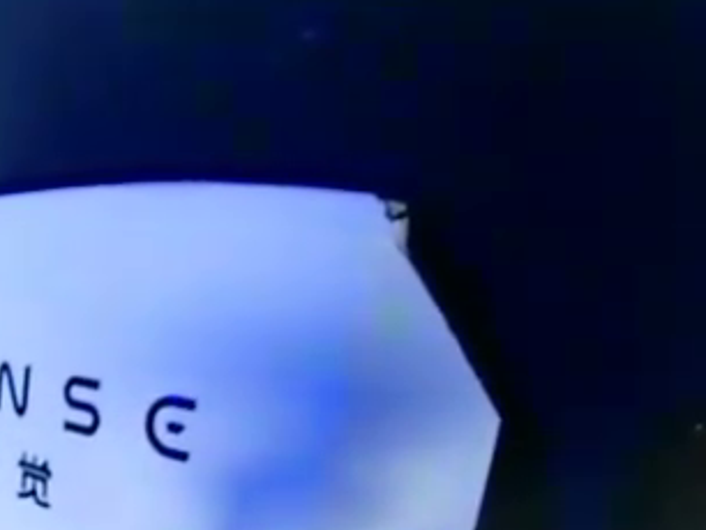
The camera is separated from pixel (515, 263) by 13.8 cm.
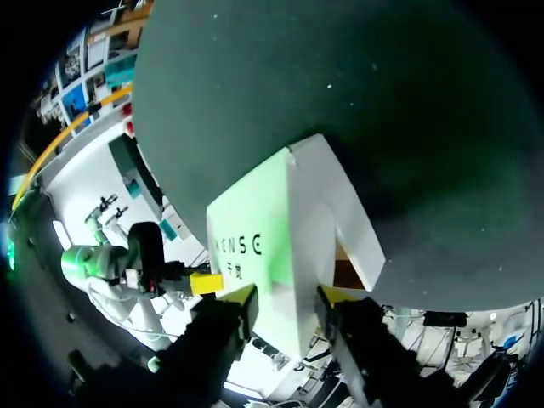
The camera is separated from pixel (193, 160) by 28.1 cm.
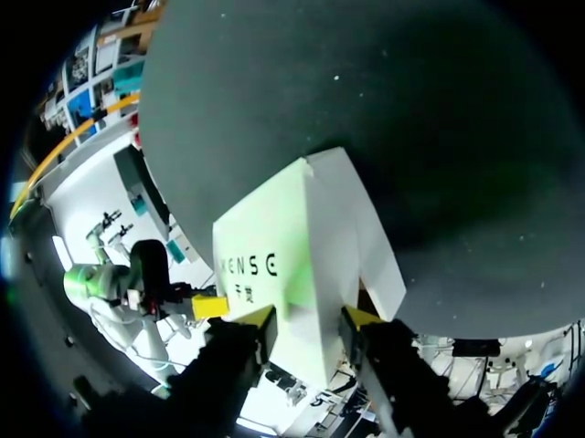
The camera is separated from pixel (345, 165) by 11.4 cm.
